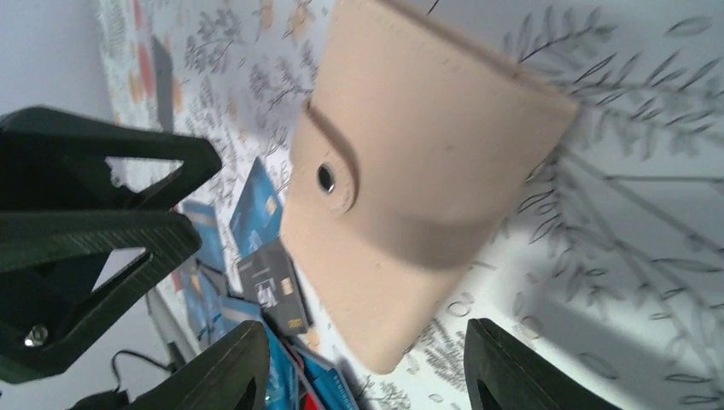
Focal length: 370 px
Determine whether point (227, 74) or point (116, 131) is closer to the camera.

point (116, 131)

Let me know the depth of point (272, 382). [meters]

0.237 m

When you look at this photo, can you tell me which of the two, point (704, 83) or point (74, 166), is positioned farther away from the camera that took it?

point (74, 166)

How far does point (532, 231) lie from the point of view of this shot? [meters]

0.091 m

